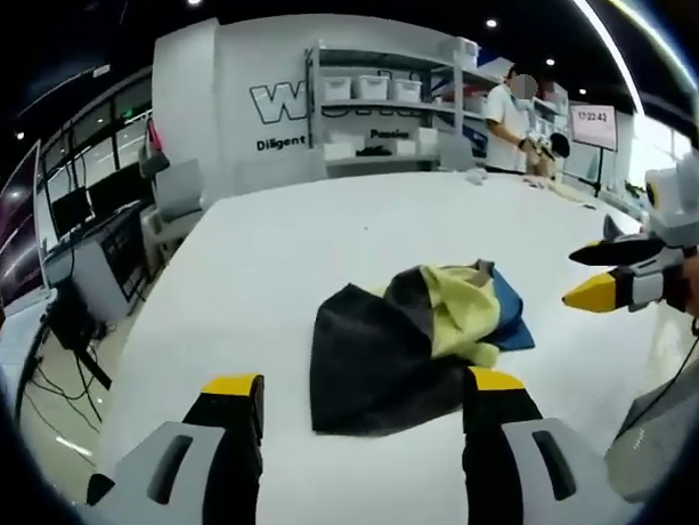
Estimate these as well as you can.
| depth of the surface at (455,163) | 2.14 m. |
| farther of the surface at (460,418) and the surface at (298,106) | The surface at (298,106). |
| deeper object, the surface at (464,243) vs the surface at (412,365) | The surface at (464,243). |
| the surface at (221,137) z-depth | 2.01 m. |
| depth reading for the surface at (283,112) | 2.15 m. |
